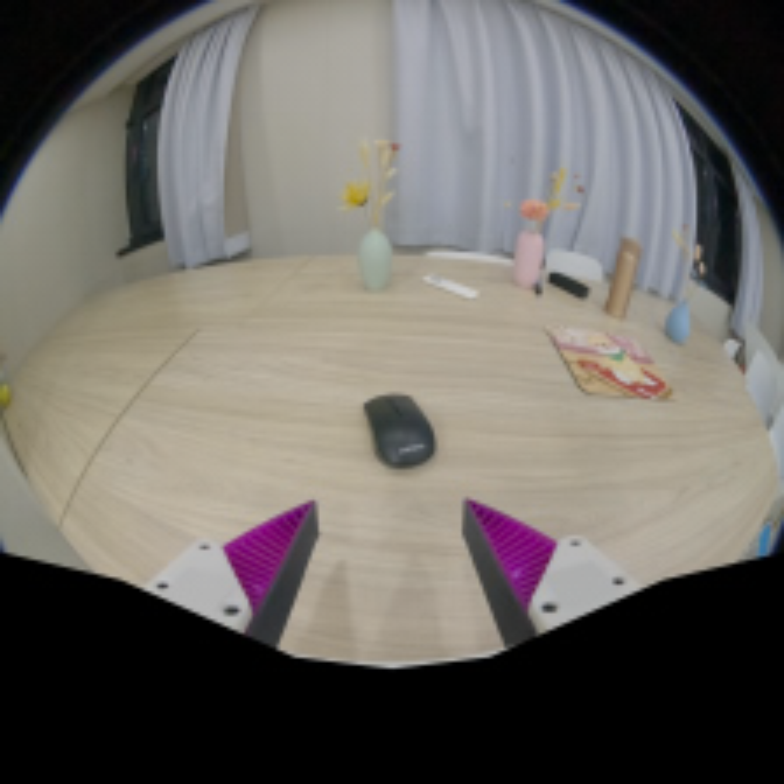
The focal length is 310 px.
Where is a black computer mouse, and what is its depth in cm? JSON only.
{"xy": [400, 432], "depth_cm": 28.9}
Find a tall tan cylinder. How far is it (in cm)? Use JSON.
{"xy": [631, 250], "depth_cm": 48.7}
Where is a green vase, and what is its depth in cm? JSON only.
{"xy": [372, 250], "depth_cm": 56.4}
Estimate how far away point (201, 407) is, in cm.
35.4
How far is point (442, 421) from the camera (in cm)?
34.6
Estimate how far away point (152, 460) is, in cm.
27.9
